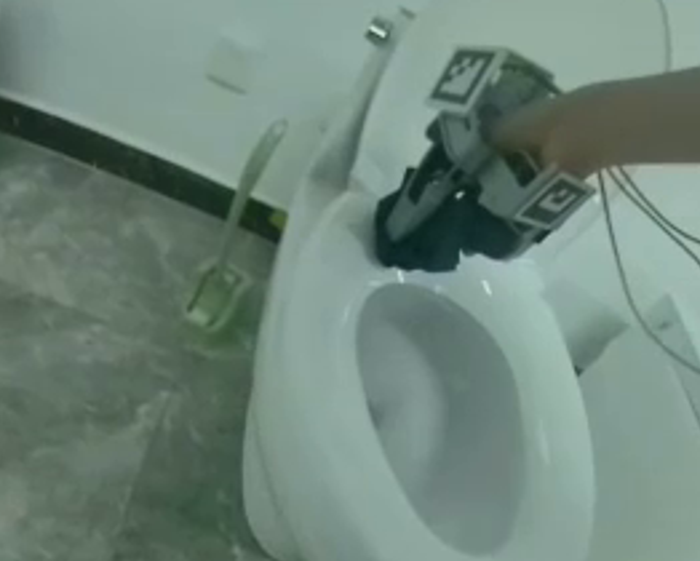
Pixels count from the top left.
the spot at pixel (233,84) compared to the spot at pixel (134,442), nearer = the spot at pixel (134,442)
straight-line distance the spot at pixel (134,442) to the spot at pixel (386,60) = 62.1 centimeters
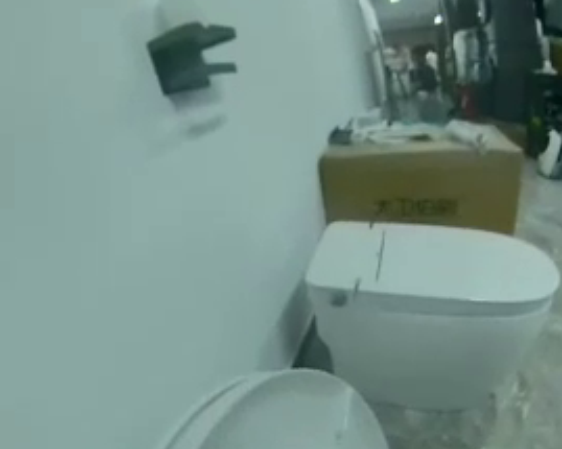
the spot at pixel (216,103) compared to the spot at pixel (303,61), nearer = the spot at pixel (216,103)
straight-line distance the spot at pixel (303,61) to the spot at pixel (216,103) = 85.8 centimeters
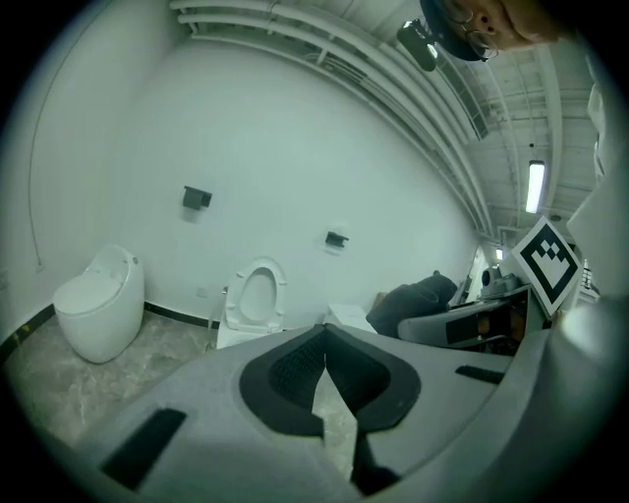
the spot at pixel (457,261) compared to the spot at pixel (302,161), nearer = the spot at pixel (302,161)
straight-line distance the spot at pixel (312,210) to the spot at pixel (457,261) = 343.1 centimeters
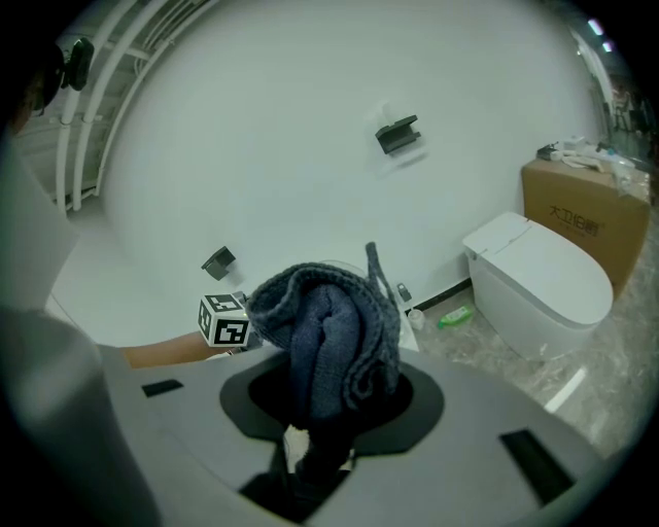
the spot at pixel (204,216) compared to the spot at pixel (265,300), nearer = the spot at pixel (265,300)
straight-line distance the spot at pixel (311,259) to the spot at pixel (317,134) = 61.4 centimeters
